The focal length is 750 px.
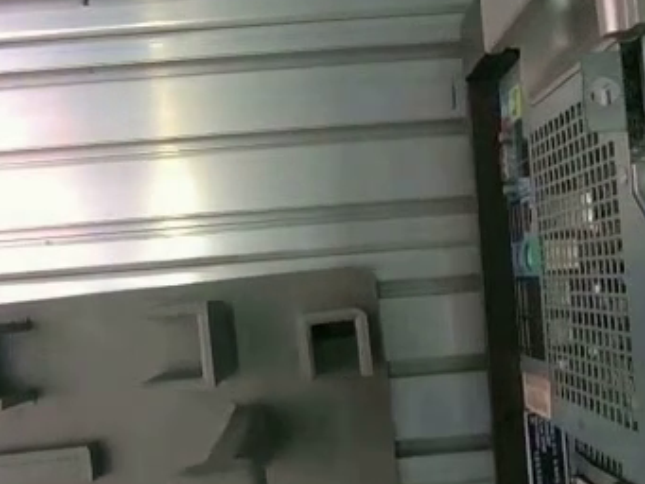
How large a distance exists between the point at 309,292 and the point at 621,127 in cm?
18.2

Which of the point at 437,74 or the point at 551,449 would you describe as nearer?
the point at 551,449

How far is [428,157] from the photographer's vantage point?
376 mm

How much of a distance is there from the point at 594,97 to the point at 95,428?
0.269m

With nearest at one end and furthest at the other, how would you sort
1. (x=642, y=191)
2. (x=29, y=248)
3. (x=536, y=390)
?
(x=642, y=191)
(x=536, y=390)
(x=29, y=248)

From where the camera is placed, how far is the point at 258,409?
14.25 inches

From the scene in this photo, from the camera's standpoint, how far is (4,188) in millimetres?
373

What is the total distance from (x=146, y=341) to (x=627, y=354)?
0.728 feet

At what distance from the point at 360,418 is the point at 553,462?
3.68 inches

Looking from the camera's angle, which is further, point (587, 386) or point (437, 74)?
point (437, 74)

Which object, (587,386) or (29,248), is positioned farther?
(29,248)

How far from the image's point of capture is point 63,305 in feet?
1.192

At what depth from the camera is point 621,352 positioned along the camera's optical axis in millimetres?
239

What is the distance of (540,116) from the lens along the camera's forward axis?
0.994 feet

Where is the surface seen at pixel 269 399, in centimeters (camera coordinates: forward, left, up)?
(36.2, 2.6, -7.6)

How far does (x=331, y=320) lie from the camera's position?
0.327m

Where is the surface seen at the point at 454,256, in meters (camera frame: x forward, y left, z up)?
(0.374, -0.066, -0.007)

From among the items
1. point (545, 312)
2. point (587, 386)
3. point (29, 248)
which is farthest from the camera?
point (29, 248)

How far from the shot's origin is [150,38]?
377mm

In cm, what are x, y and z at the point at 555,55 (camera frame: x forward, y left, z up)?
(28.4, -8.8, 7.1)

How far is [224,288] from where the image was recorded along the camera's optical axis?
1.202 ft

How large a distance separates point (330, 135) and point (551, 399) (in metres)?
0.165

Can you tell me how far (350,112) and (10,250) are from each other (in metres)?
0.183
